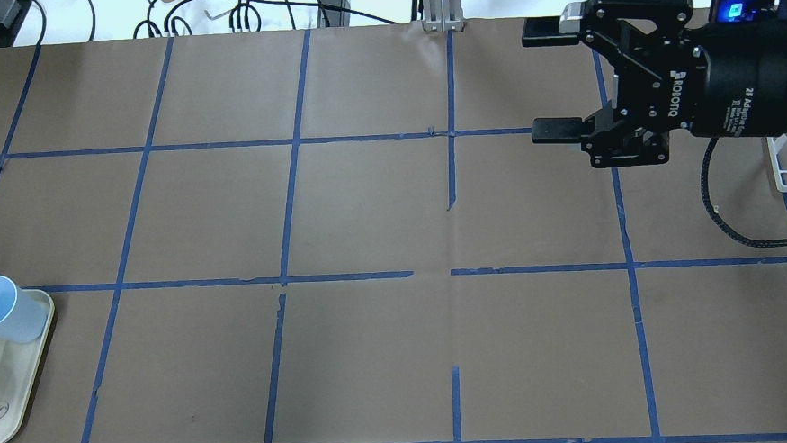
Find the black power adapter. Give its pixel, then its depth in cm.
(334, 9), 118.1 cm
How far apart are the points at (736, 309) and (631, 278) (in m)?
0.140
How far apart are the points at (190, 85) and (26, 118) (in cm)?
27.5
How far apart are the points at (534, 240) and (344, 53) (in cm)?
47.0
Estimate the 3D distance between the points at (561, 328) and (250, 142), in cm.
56.4
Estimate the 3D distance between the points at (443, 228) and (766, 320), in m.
0.453
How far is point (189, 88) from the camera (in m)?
1.047
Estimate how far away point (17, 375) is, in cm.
85.4
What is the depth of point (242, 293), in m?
0.892
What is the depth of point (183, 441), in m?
0.803
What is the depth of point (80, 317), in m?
0.889
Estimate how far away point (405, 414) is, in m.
0.804
